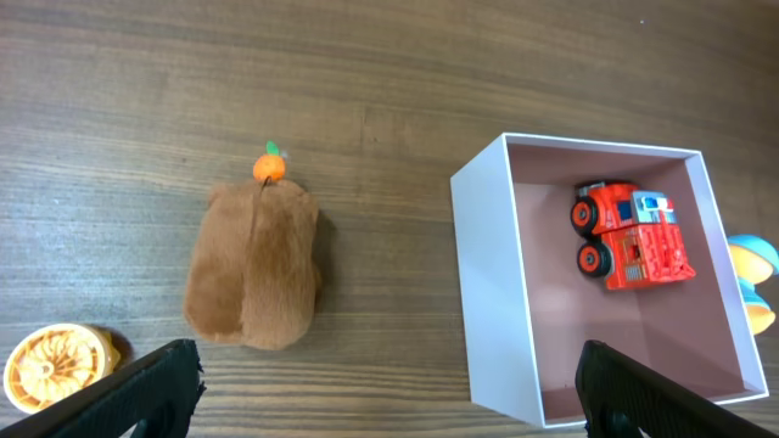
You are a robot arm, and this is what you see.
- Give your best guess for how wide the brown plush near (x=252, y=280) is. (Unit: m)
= 0.071
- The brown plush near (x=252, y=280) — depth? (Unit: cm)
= 21.2
